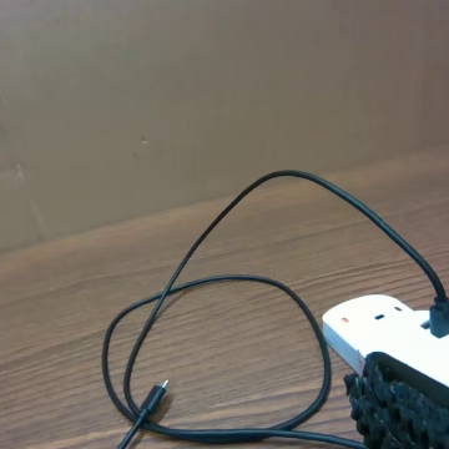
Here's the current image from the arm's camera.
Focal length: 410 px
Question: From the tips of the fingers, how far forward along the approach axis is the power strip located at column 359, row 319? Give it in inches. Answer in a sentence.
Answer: Only counting the approach direction, the power strip located at column 359, row 319 is forward of the fingertip plane by 7.0 in.

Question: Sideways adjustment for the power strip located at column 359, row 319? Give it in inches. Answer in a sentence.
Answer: Lining my fingers up with the power strip located at column 359, row 319 takes a sideways move of 5.8 in to the right.

